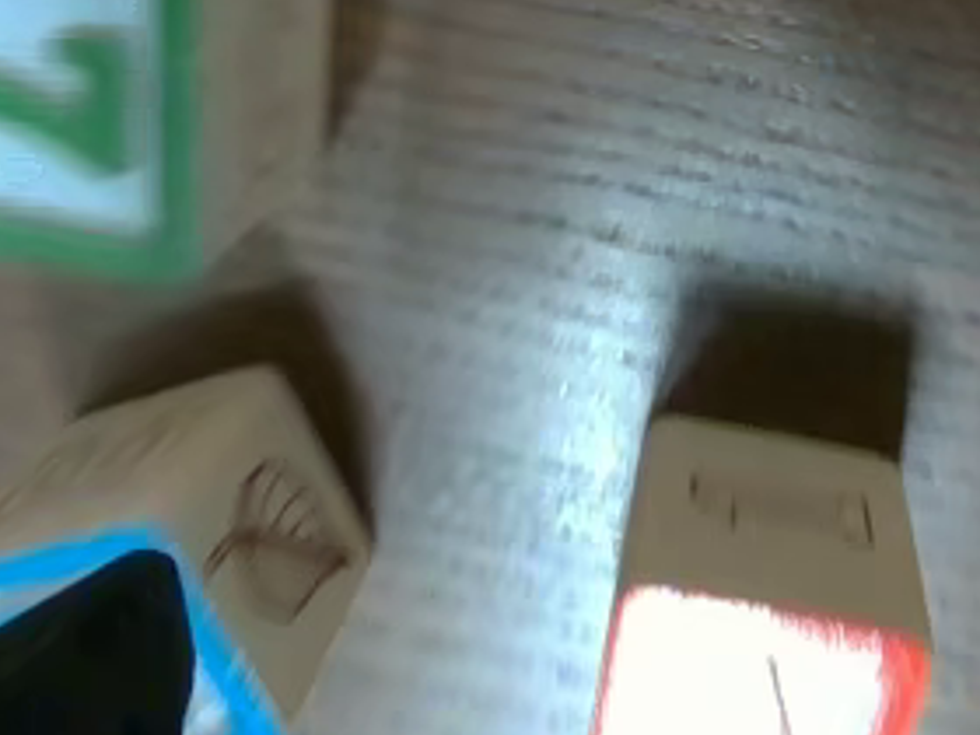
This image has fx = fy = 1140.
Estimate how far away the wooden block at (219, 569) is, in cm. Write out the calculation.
Physical span ~ 3.7 cm
Endpoints: (29, 477), (338, 627)
Span in the image = sqrt((338 - 29)**2 + (627 - 477)**2) = 343 px
Distance = focal length * physical span / span in the image = 1140 * 3.7 / 343 = 12.3 cm
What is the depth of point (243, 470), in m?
0.120
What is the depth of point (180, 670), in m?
0.096
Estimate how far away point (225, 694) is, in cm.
11.1
